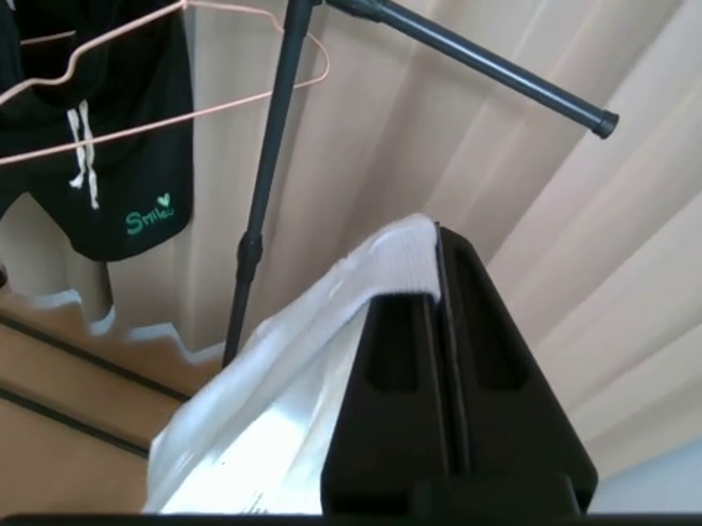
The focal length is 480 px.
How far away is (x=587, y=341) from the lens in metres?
0.854

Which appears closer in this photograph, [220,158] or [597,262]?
[597,262]

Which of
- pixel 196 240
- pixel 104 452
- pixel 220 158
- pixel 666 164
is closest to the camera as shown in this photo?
pixel 666 164

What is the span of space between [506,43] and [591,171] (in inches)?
8.33

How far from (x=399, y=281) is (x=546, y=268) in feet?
2.435

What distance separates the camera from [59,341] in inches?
53.60

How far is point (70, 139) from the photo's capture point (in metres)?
0.652

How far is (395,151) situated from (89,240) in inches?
20.82

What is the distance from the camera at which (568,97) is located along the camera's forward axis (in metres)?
0.409

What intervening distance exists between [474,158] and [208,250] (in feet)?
2.139

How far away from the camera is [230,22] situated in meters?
0.710

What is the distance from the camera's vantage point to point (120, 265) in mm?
1182

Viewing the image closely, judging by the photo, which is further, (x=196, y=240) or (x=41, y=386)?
(x=41, y=386)

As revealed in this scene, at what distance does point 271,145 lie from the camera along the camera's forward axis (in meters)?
0.549

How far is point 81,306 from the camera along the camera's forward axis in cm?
144.5

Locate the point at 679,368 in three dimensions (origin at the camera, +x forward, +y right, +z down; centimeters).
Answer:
(81.7, 60.3, 19.5)

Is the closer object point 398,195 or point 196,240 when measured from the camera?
point 398,195

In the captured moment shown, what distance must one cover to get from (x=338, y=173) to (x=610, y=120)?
49.8 centimetres

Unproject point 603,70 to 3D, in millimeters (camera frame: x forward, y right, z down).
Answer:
(558, 311, -237)

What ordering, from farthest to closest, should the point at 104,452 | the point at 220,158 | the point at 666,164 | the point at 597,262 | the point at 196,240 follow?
the point at 104,452
the point at 196,240
the point at 220,158
the point at 597,262
the point at 666,164

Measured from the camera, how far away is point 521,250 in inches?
30.06

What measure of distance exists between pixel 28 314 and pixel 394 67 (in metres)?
1.258

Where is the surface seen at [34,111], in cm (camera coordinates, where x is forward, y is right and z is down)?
(57.9, -36.2, -17.5)
